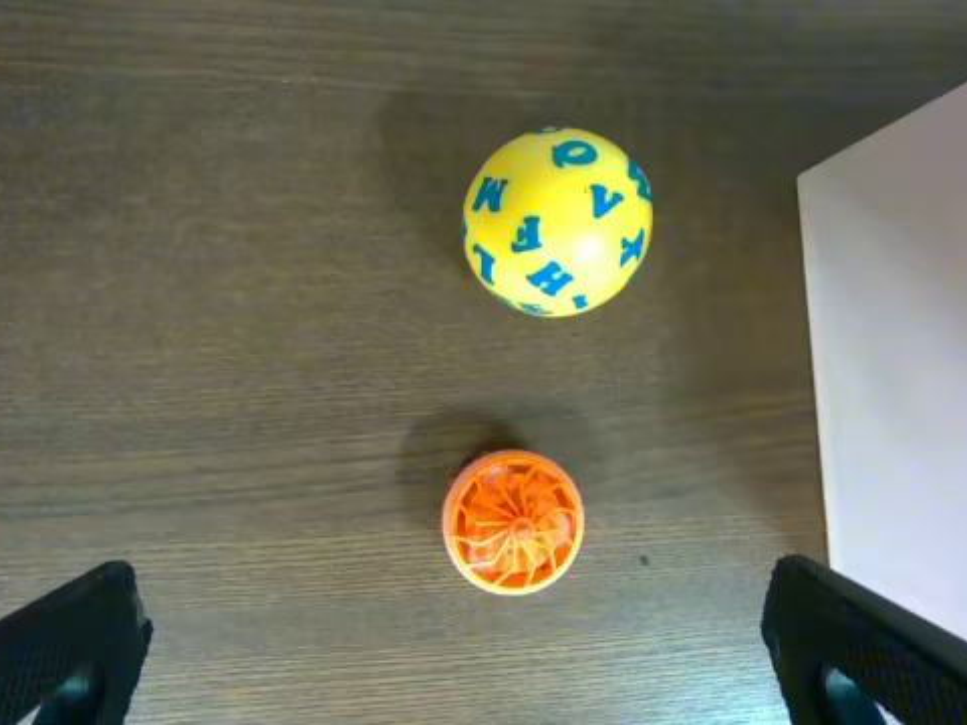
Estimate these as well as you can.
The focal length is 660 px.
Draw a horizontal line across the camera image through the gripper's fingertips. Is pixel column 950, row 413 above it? Yes.
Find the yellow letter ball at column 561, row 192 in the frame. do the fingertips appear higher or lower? Lower.
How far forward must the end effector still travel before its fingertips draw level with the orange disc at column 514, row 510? About 0.116 m.
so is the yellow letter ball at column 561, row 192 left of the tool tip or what no
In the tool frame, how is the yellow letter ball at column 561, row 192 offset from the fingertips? Right by 0.032 m, up by 0.031 m, forward by 0.137 m.
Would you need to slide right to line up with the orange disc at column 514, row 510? yes
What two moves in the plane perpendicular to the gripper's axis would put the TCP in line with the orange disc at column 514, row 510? Right by 0.019 m, down by 0.077 m.
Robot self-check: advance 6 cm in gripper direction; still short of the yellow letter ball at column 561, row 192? yes
